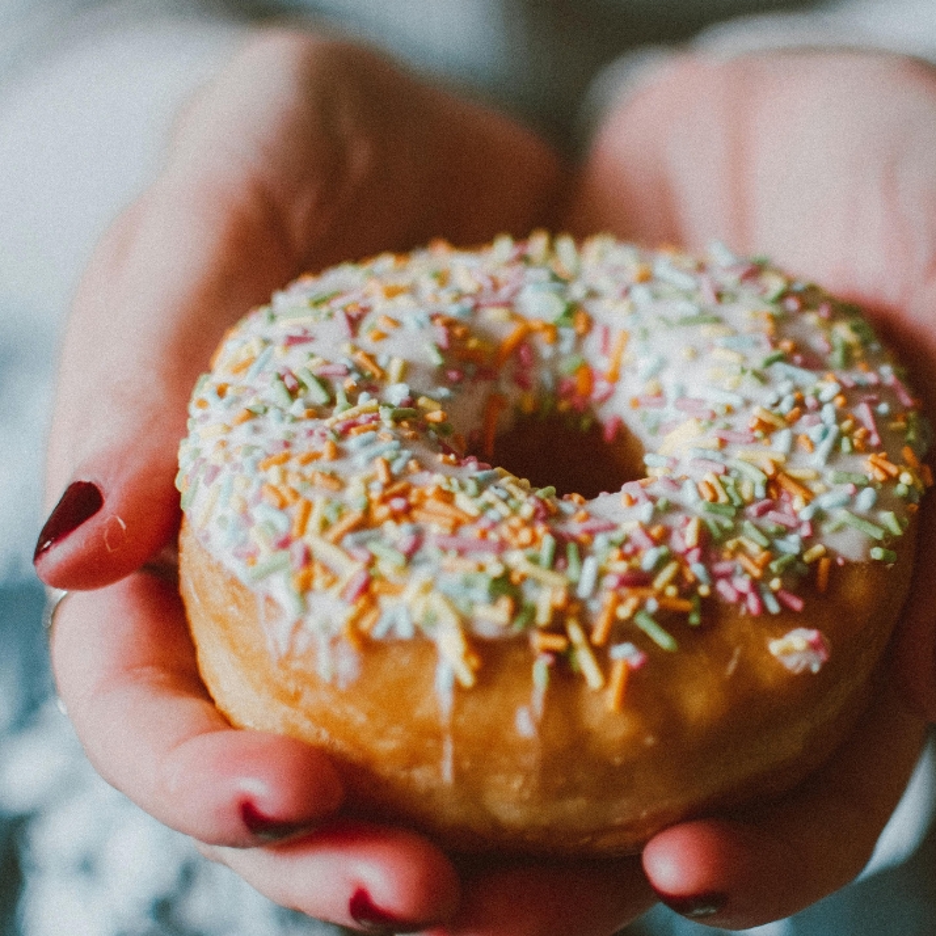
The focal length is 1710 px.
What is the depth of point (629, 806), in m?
0.21
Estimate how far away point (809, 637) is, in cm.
21.3
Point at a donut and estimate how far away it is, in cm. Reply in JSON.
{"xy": [551, 532], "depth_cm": 21.6}
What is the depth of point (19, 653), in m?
0.29
